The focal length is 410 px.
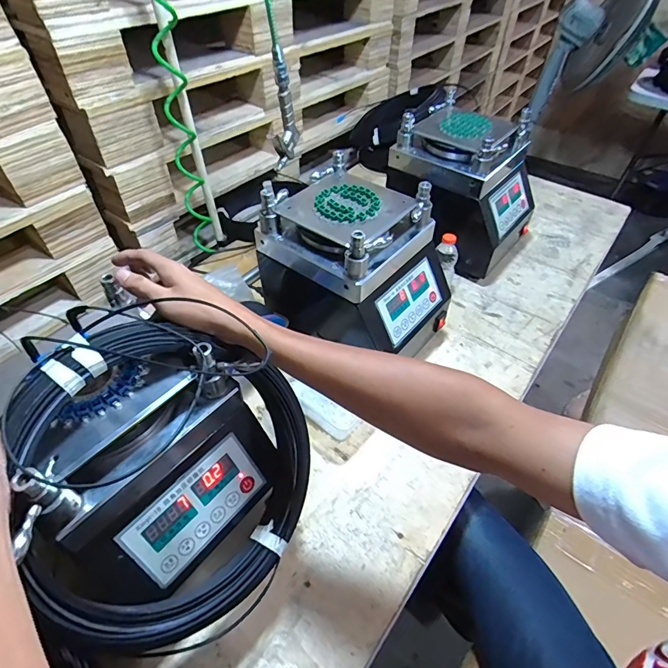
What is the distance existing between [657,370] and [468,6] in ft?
4.57

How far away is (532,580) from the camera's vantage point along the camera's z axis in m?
0.62

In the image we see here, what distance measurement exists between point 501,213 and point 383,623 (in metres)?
0.78

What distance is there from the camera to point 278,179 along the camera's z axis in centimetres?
120.7

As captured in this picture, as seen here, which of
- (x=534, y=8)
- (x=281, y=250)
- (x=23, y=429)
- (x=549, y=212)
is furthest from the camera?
(x=534, y=8)

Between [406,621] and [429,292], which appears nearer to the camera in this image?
[429,292]

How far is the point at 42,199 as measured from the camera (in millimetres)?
768

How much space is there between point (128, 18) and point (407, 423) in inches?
33.44

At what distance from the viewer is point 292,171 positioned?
1258 mm

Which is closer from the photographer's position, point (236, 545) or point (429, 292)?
point (236, 545)

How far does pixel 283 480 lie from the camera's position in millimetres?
530

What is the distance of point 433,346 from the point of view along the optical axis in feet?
2.74

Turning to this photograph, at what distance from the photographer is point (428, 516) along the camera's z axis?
0.60m

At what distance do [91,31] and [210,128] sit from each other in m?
0.31

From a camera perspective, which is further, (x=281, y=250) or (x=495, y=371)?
(x=495, y=371)

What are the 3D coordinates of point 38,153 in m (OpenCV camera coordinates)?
(-0.525, -0.322, 0.736)

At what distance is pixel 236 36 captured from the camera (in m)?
0.96

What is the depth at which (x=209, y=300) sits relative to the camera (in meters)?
0.42

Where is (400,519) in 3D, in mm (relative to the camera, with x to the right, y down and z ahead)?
(97, 270, 601)

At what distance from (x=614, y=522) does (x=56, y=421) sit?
457 millimetres

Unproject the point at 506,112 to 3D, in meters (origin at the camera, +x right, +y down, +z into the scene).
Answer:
(0.956, -1.229, 2.293)

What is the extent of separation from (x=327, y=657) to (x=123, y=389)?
1.295ft

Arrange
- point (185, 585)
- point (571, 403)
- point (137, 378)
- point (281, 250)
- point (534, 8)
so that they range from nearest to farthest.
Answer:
point (137, 378) < point (185, 585) < point (281, 250) < point (571, 403) < point (534, 8)
